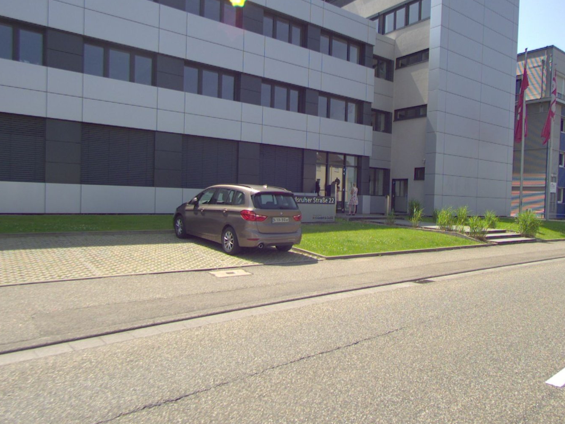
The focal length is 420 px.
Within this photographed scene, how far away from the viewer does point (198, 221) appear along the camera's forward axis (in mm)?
11175

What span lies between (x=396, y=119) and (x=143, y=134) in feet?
53.7

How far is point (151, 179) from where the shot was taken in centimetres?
1773

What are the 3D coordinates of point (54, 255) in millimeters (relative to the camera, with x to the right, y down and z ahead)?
(-4704, 854, 8893)

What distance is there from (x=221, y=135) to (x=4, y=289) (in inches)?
540

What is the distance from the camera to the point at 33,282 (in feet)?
21.9

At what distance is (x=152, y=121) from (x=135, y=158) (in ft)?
5.29

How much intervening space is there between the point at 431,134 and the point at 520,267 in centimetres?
1542

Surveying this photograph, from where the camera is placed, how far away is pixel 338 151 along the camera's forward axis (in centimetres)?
2332

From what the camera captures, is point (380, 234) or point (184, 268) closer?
point (184, 268)

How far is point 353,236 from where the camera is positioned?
13.6m

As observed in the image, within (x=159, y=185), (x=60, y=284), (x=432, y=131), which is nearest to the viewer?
(x=60, y=284)

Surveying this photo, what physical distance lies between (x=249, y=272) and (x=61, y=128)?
1135 centimetres

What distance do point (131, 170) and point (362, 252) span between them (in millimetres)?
10745

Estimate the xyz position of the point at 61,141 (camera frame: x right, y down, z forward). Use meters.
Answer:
(-8.09, -2.50, 15.69)

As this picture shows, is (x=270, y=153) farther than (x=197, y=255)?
Yes

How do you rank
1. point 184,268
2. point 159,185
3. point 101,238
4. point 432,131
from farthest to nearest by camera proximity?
point 432,131 > point 159,185 > point 101,238 > point 184,268

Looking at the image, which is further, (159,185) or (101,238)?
(159,185)

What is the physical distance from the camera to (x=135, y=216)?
15461 millimetres

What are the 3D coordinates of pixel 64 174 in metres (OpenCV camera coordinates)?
(-8.04, -1.32, 15.81)

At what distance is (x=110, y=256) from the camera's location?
9.12 m

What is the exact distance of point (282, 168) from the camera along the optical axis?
2151 cm

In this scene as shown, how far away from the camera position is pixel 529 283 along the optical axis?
8126mm
